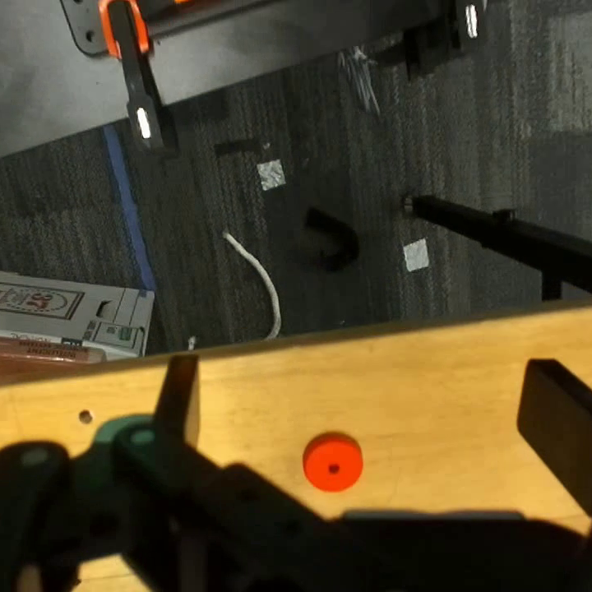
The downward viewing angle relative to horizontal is 73 deg.
